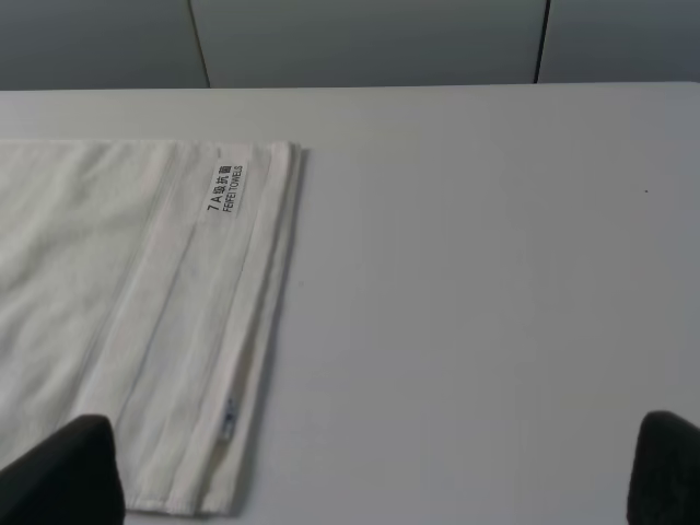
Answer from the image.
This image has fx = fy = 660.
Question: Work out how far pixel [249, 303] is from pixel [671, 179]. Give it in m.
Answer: Roughly 0.349 m.

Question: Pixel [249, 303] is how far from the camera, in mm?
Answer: Roughly 473 mm.

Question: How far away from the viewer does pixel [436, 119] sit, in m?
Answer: Roughly 0.606 m.

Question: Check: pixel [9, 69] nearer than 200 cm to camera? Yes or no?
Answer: Yes.

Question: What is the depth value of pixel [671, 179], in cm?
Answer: Roughly 54.1 cm.

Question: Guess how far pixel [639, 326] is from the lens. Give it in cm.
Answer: Roughly 44.8 cm.

